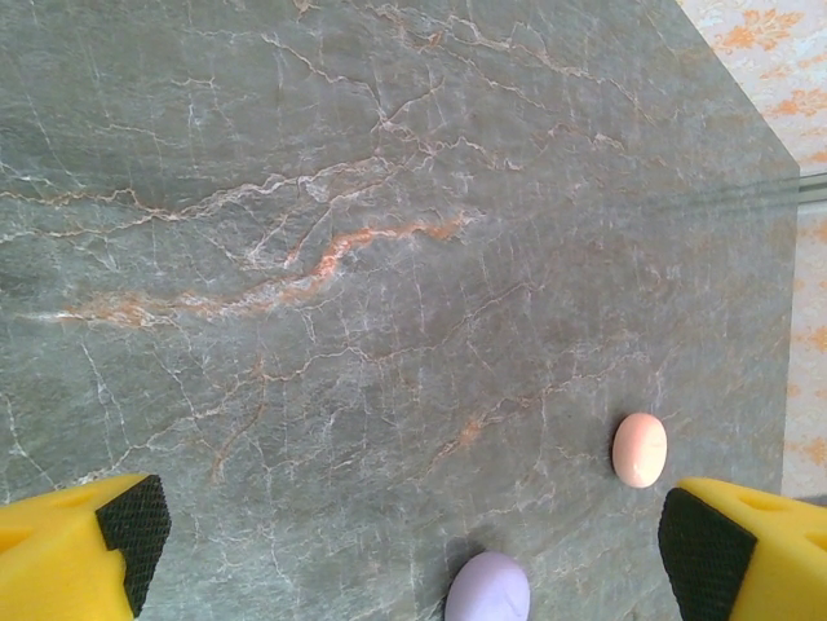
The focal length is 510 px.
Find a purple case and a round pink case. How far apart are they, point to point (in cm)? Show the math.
Purple case: pixel (489, 589), depth: about 23.6 cm
Round pink case: pixel (640, 449), depth: about 32.9 cm
Offset across the image: about 12.0 cm
Depth offset = 32.9 - 23.6 = 9.3 cm
Total distance = sqrt(offset across the image^2 + depth offset^2) = sqrt(12.0^2 + 9.3^2) = 15.2 cm
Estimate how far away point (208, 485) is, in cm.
17.1
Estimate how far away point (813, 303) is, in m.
0.656
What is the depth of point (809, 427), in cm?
63.7
